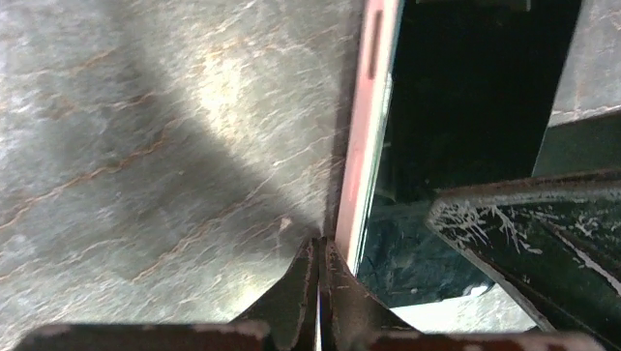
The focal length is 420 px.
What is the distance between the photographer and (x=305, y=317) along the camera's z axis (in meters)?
0.08

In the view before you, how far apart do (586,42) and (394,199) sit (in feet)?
0.39

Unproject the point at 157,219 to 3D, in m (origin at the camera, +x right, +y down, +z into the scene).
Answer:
(-0.045, 0.013, 0.123)

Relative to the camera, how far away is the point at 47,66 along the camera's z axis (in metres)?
0.10

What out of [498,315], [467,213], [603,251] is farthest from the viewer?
[498,315]

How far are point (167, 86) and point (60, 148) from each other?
1.20 inches

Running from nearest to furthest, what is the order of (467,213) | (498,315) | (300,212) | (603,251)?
(603,251) → (467,213) → (300,212) → (498,315)

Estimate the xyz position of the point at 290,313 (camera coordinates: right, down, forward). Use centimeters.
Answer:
(-0.4, 2.8, 8.2)

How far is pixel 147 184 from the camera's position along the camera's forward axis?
4.64 inches

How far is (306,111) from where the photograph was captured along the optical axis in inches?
5.19

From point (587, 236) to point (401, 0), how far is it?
0.278 feet

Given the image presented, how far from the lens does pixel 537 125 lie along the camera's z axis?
0.16 meters

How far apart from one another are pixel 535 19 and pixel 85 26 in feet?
0.47

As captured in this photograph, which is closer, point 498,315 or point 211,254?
point 211,254

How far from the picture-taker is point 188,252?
0.428 ft

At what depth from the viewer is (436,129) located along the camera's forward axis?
0.14 meters

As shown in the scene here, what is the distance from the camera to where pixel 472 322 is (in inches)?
8.58

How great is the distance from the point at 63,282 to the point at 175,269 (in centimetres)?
3.0

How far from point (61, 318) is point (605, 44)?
0.780 ft

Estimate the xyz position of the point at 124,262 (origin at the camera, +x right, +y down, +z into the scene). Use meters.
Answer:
(-0.054, 0.026, 0.123)

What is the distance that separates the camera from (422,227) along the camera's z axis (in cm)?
15.5

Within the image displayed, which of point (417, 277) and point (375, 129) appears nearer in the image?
point (375, 129)
